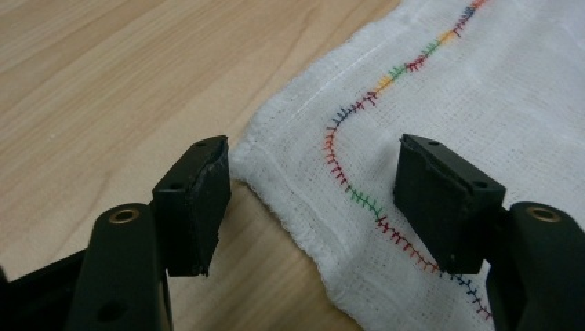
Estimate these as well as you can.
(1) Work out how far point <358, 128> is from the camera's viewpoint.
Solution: Approx. 10.3 cm.
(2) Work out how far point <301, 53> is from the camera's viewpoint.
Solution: Approx. 13.1 cm.
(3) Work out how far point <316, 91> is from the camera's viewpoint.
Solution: Approx. 10.9 cm.
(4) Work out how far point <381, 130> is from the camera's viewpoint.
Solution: Approx. 10.4 cm.
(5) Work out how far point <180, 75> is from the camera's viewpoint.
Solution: Approx. 12.5 cm.
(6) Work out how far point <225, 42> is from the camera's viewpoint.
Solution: Approx. 13.3 cm.
